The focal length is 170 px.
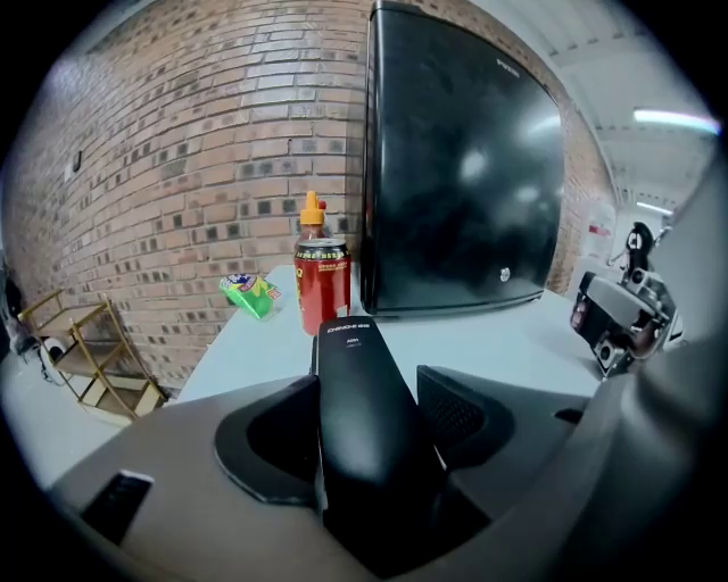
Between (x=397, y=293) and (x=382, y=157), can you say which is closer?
(x=382, y=157)

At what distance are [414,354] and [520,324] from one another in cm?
21.1

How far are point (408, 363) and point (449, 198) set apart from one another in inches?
7.57

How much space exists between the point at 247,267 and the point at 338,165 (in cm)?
44.0

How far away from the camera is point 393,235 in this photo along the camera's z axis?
0.19 metres

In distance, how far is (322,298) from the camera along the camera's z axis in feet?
0.63

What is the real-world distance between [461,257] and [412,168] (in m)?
0.12

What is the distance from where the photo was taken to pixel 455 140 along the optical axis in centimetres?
14.9

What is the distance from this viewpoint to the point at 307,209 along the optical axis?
220 mm

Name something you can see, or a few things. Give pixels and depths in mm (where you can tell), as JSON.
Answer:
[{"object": "orange-capped bottle", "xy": [312, 211], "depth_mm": 221}, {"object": "green packet", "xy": [250, 294]}, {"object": "black handset", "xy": [355, 370]}, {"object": "red can", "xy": [321, 287], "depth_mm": 187}]

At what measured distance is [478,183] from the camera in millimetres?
173

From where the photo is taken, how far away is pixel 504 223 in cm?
19.8

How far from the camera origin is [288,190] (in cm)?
45.2

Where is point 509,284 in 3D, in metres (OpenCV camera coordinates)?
(0.237, -0.007, 0.238)

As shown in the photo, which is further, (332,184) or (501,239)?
(332,184)

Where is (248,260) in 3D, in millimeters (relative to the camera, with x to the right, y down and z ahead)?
(-388, -92, 498)

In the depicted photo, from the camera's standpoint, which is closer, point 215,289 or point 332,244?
point 332,244

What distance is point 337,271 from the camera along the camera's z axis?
188 millimetres
